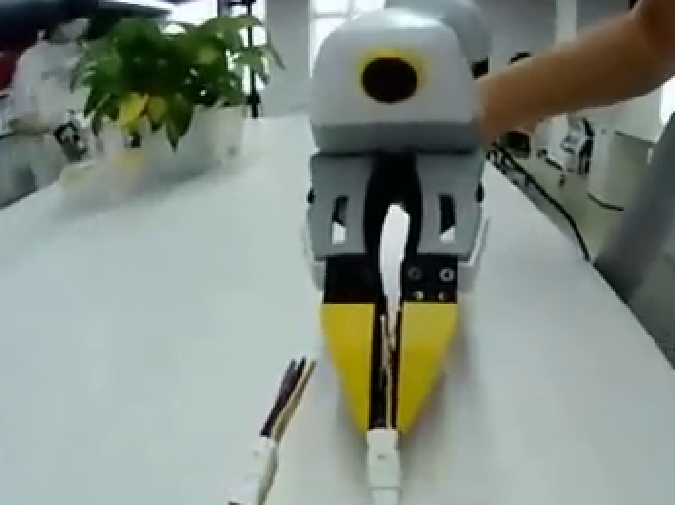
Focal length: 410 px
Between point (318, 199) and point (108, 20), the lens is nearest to point (318, 199).
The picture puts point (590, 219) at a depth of 301.7 centimetres.
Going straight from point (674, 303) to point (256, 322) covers 30.7 centimetres.
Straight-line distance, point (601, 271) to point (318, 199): 27.2 centimetres.
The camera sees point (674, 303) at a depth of 23.6 centimetres.
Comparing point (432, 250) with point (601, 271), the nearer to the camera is point (432, 250).
